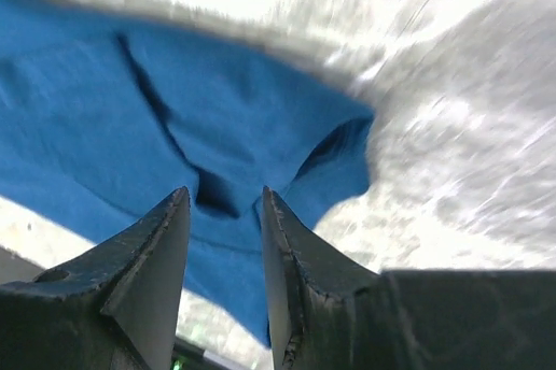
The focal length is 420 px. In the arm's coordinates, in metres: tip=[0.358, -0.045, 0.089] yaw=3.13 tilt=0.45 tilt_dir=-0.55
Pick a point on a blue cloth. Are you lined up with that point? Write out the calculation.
Blue cloth: at (78, 113)
Going straight down, the gripper lands at: (274, 122)
Offset right in the picture ≈ -0.122 m
Offset up in the picture ≈ -0.028 m (as if seen from straight overhead; perspective puts the point's pixel above the landing spot)
Picture right, in the arm's axes = (cos(yaw), sin(yaw)) = (cos(3.13), sin(3.13)) = (-1.000, 0.012)
Picture up, in the arm's axes = (-sin(yaw), cos(yaw)) = (-0.012, -1.000)
Move = offset right · picture right + offset up · picture up = -0.122 · (-1.000, 0.012) + (-0.028) · (-0.012, -1.000) = (0.122, 0.027) m
Goal = tip + move = (0.358, -0.045) + (0.122, 0.027) = (0.480, -0.018) m
Distance to move = √(0.122² + 0.027²) = 0.125 m
Lined up (within 0.02 m)? 0.125 ≥ 0.02, so no
